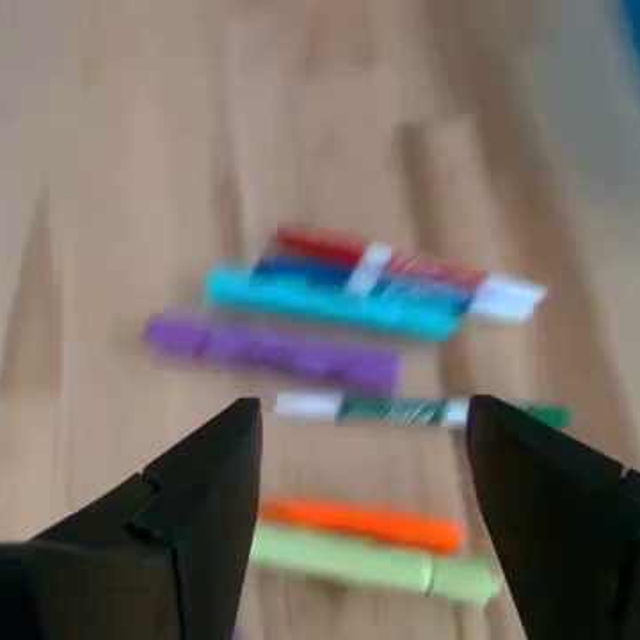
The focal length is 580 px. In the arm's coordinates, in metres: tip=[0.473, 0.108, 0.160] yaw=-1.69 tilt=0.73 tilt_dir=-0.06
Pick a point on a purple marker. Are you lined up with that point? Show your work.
Purple marker: pixel (269, 349)
Going straight down, the gripper lands at: (355, 495)
Offset right in the image ≈ -0.040 m
Offset up in the image ≈ 0.064 m
Image right, in the arm's axes = (cos(yaw), sin(yaw)) = (cos(-1.69), sin(-1.69)) = (-0.119, -0.993)
Image up, in the arm's axes = (-sin(yaw), cos(yaw)) = (0.993, -0.119)
Move = offset right × image right + offset up × image up = -0.040 × (-0.119, -0.993) + 0.064 × (0.993, -0.119) = (0.068, 0.032) m
Goal = tip + move = (0.473, 0.108) + (0.068, 0.032) = (0.541, 0.140) m
Length of the move = √(0.068² + 0.032²) = 0.075 m
Lined up (within 0.02 m)? 0.075 ≥ 0.02, so no
